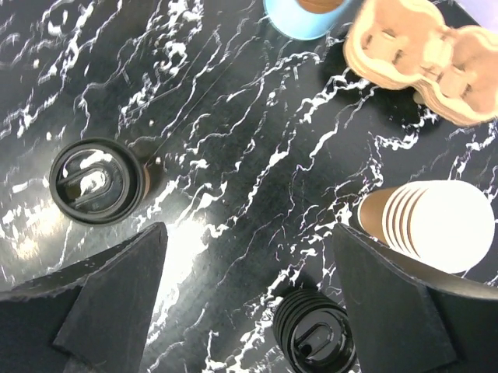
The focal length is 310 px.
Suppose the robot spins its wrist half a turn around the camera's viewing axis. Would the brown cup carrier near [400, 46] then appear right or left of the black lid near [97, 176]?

Left.

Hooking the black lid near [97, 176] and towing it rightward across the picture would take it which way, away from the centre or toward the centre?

Toward the centre.

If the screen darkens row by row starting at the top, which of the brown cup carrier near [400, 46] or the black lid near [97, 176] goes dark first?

The brown cup carrier.

